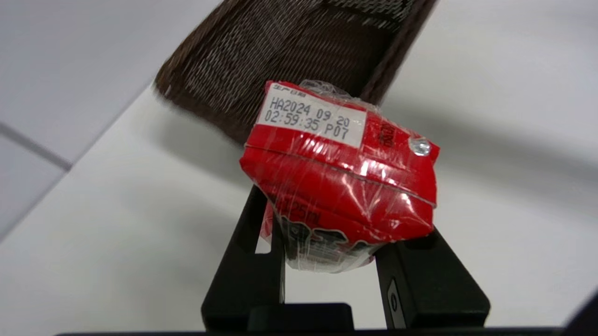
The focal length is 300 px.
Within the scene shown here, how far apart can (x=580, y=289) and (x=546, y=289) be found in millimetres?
23

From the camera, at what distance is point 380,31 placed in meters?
0.421

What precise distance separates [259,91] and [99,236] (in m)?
0.262

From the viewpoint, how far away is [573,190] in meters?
0.268

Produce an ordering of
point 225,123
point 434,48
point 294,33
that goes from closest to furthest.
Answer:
point 225,123 < point 434,48 < point 294,33

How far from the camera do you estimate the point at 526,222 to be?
10.37 inches

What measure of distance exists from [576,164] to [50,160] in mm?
597

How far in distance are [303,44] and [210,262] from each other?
32.2cm

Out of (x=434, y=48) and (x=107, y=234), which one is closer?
(x=107, y=234)

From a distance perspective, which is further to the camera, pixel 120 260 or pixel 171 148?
pixel 171 148

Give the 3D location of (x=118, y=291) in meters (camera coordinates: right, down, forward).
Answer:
(-0.189, 0.122, 0.305)

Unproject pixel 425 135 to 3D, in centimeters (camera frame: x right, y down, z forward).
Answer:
(13.3, -4.0, 32.7)

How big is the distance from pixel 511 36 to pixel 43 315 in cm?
61.7

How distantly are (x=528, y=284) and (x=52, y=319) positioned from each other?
1.460 feet

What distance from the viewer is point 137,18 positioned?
1.483 feet

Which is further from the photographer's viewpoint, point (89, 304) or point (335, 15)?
point (335, 15)

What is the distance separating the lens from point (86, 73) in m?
0.403

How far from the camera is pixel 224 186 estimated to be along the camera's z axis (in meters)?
0.345

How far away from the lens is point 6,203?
1.198ft

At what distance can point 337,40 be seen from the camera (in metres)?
0.427

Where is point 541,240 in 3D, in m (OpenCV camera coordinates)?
(0.202, 0.058, 0.254)

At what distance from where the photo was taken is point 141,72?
462 mm

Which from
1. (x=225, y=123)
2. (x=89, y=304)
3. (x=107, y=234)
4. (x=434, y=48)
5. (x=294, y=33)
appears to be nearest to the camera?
(x=225, y=123)
